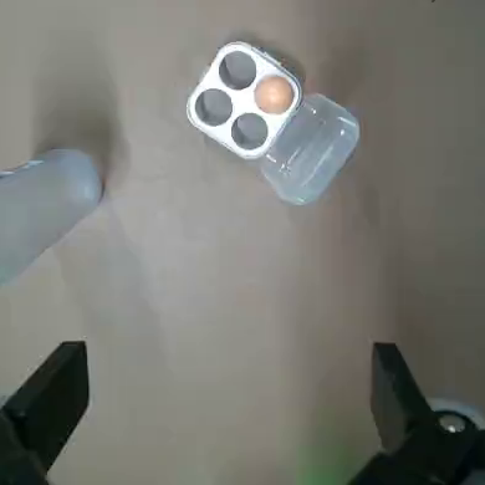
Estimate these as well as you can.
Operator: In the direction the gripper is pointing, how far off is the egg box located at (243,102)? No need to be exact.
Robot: About 15 inches along the axis.
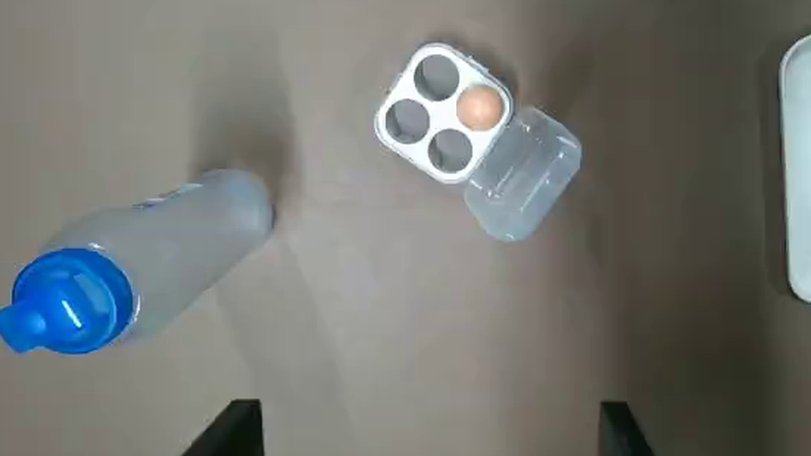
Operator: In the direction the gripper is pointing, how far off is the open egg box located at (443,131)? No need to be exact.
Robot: About 15 inches along the axis.
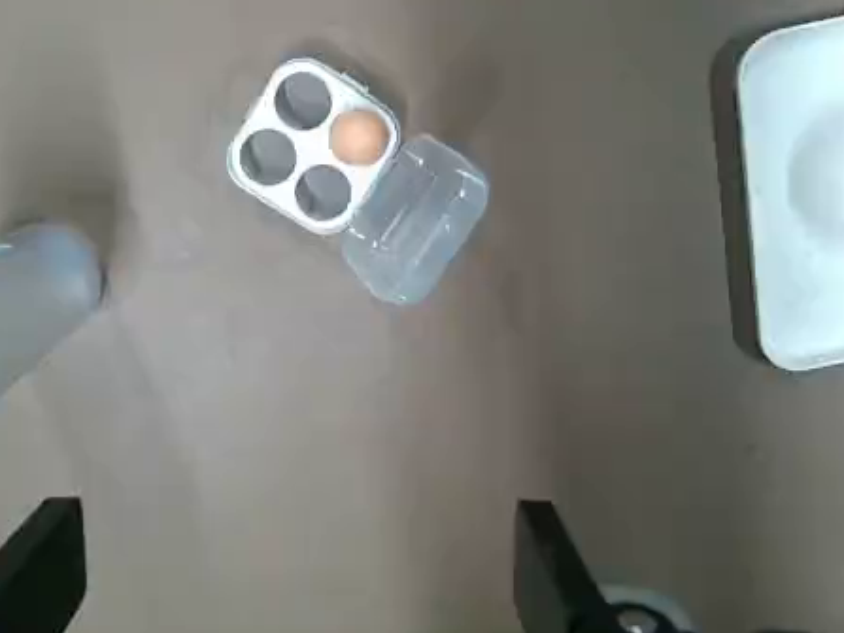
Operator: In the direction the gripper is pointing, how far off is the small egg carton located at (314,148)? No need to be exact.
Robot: About 15 inches along the axis.
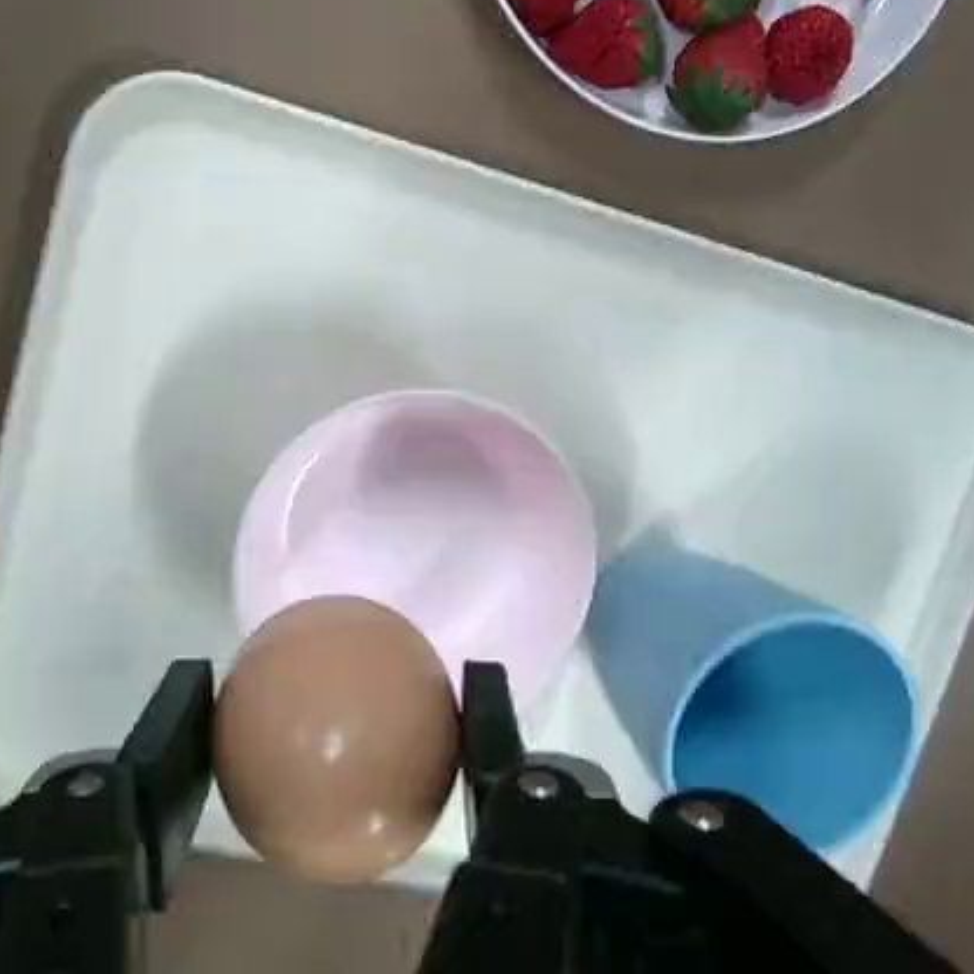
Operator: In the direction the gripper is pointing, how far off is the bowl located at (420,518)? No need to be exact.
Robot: About 7 inches along the axis.
